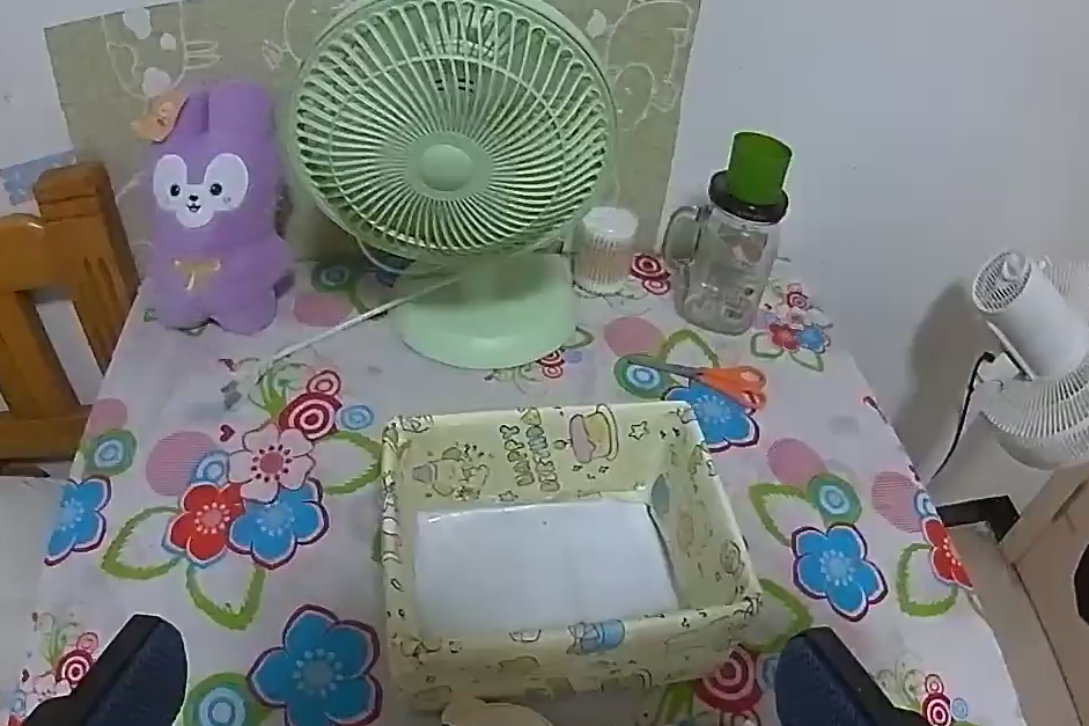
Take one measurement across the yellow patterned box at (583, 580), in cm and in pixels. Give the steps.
Real span ≈ 17.4 cm
Opposite edges: (565, 407), (595, 691)
Span in pixels = √((595 - 565)² + (691 - 407)²) = 286 px
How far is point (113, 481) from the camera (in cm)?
51.3
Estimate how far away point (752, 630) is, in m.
0.44
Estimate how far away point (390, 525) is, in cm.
38.0
